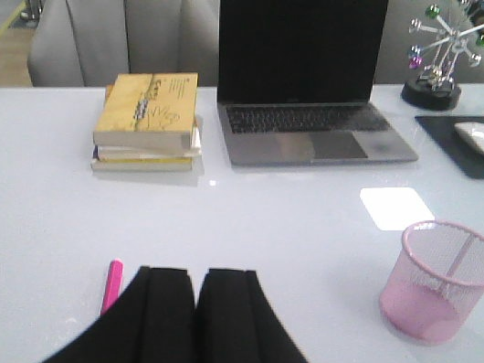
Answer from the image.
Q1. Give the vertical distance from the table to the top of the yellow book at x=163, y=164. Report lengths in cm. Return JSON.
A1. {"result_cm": 1.7}

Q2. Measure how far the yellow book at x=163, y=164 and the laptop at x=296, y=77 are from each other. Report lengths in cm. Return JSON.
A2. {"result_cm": 33.5}

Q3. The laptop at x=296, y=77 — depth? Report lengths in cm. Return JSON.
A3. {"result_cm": 84.0}

